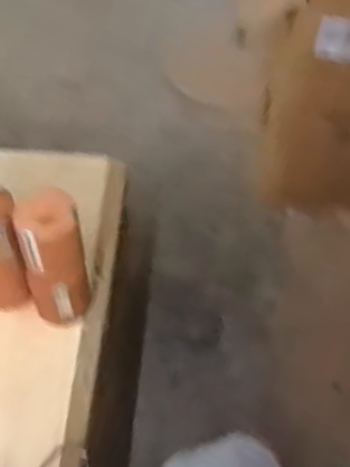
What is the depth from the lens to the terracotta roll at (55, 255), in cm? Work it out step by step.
Opposite edges: (39, 190), (65, 323)
True size across the line of sight ≈ 17.9 cm
Size in the image = √((65 - 39)² + (323 - 190)²) = 136 px
Focal length ≈ 640 px
Depth = focal length × true size / size in the image = 640 × 17.9 / 136 = 84.2 cm
